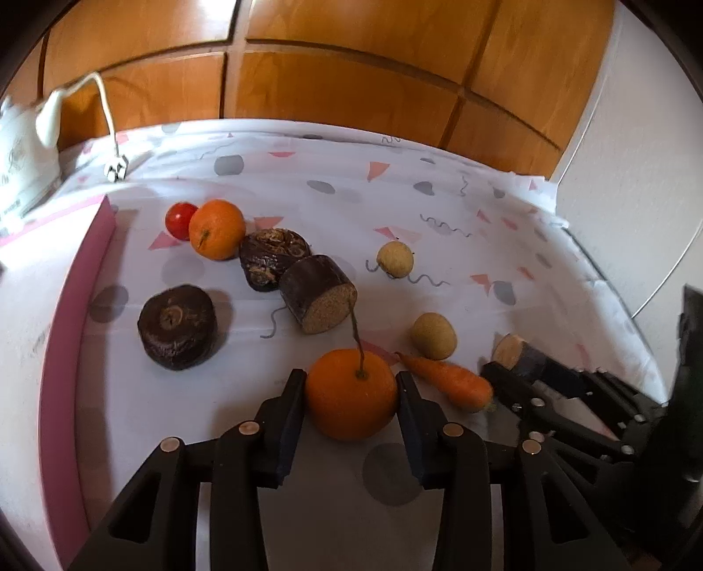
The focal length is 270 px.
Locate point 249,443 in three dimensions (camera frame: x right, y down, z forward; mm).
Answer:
(-29, 40, 68)

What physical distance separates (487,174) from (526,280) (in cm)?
32.4

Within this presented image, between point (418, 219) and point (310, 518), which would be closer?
point (310, 518)

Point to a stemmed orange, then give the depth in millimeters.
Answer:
(351, 399), 98 millimeters

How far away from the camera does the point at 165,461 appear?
5.5cm

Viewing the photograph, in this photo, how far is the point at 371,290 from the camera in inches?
7.24

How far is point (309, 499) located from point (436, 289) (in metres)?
0.166

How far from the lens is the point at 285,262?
0.499ft

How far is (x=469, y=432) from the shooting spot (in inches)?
2.90

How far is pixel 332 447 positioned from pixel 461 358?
0.099 m

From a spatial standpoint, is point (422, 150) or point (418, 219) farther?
point (422, 150)

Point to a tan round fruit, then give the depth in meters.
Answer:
[434, 336], 0.148 meters

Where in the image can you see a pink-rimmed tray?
(66, 352)

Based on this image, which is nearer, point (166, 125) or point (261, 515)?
point (261, 515)

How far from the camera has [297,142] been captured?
0.327m

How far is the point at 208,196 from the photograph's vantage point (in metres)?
0.209

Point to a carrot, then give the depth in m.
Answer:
[448, 382], 0.135 m

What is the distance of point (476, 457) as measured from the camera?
6.3 centimetres

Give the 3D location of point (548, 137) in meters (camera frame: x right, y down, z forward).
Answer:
(0.482, -0.411, 0.424)

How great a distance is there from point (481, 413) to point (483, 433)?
13 mm

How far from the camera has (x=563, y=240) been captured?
410 mm
